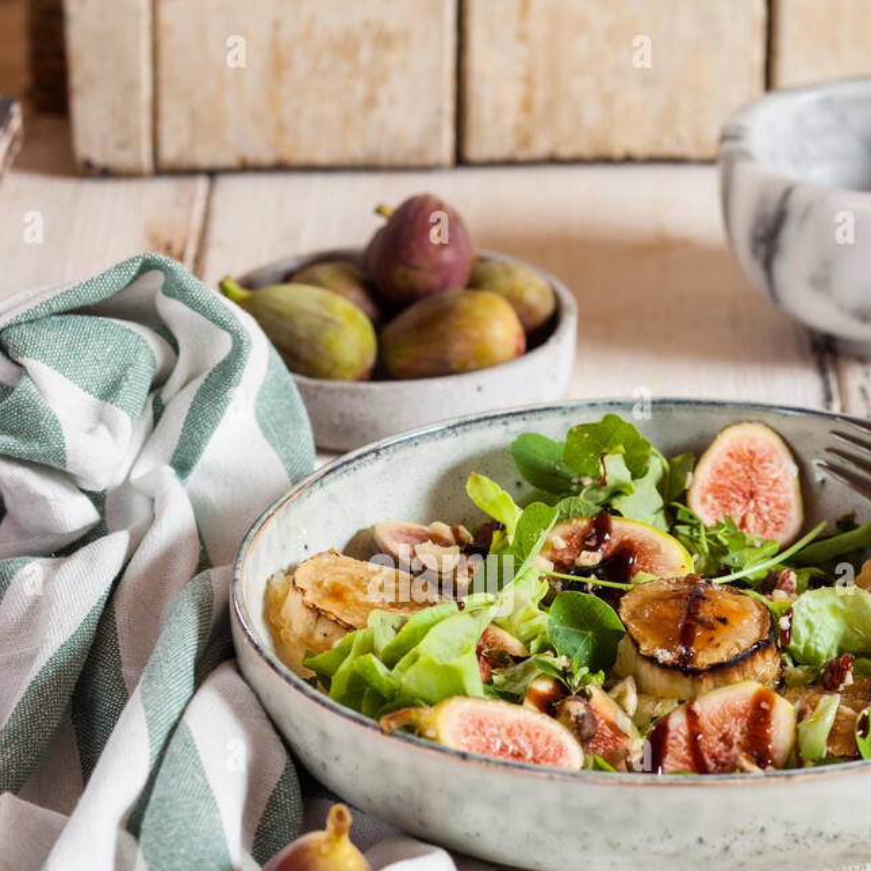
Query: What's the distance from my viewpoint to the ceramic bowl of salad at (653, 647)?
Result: 73.1 centimeters
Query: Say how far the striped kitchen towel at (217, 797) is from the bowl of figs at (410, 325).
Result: 26.2 centimeters
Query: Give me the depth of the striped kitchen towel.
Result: 70.5 centimeters
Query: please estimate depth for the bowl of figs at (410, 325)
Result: 91.9 centimeters
